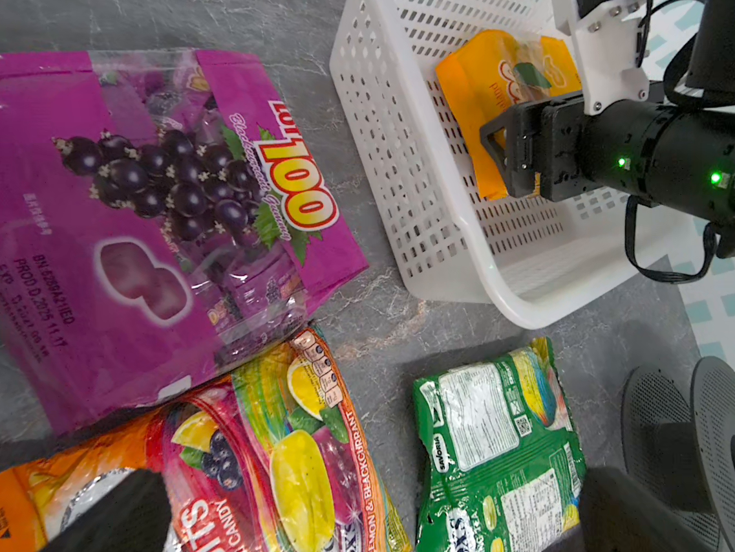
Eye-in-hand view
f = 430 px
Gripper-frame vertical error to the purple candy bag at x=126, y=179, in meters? Go 0.031 meters up.
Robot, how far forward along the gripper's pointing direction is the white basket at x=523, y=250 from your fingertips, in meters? 0.314 meters ahead.
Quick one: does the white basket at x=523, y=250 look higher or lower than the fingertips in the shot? The white basket at x=523, y=250 is higher in the shot.
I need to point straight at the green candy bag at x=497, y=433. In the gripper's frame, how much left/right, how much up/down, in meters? You'd move 0.091 meters right and 0.158 meters down.
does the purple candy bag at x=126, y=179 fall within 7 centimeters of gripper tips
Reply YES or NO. NO
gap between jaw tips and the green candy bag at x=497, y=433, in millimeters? It measures 240 millimeters.
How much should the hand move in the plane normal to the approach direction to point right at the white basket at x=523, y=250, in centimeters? You'd move 15.1 centimeters right and 10.2 centimeters down.
